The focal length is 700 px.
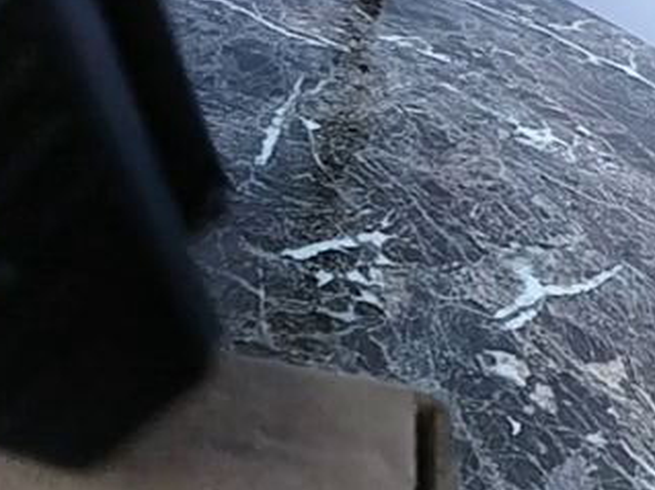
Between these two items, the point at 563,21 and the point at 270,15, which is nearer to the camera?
the point at 270,15

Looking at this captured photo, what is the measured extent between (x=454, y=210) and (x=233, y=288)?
9.7 cm

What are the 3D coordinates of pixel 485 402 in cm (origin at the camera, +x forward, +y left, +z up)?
(19.2, -4.5, -4.4)

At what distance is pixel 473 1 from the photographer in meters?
0.49

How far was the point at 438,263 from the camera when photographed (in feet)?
0.78

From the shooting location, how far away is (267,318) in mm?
205

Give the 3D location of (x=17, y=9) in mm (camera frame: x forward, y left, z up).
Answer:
(31, 15, 12)

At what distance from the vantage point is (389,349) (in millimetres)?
202

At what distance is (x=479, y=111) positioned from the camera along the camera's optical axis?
33.8 centimetres

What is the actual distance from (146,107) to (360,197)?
0.624 ft

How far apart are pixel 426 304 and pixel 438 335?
0.044ft

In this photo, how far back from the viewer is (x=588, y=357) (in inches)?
8.36

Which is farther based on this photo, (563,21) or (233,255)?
(563,21)

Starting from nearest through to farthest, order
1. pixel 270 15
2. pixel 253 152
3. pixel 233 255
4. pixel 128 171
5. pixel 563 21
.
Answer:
1. pixel 128 171
2. pixel 233 255
3. pixel 253 152
4. pixel 270 15
5. pixel 563 21

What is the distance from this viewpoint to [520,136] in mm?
325

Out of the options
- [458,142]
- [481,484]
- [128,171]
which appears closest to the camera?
[128,171]

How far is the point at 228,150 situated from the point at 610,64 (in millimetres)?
295

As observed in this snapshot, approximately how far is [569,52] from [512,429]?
1.082 ft

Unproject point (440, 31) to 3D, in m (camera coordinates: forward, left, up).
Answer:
(0.423, -0.069, 0.134)

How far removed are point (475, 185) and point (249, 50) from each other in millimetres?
147

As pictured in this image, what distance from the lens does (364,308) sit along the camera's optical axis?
215 mm

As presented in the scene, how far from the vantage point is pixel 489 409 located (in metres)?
0.19

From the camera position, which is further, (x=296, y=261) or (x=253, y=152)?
(x=253, y=152)
